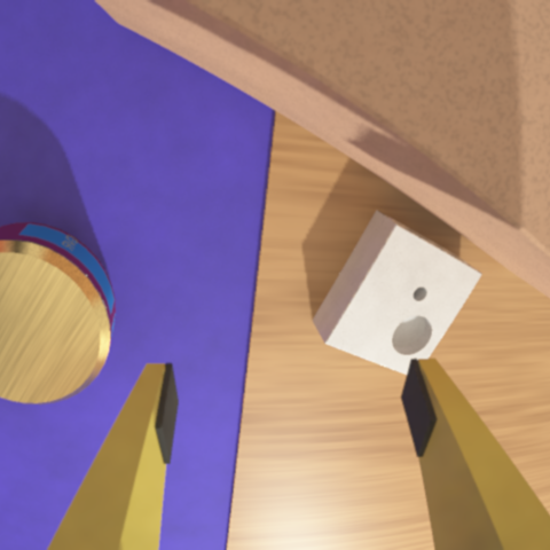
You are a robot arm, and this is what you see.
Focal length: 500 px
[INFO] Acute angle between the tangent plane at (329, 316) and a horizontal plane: 90°
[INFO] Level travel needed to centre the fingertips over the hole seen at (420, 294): 0.09 meters
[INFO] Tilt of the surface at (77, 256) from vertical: 0°
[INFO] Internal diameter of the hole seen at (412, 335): 0.02 meters
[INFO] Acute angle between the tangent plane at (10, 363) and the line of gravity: 90°
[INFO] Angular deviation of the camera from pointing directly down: 25°
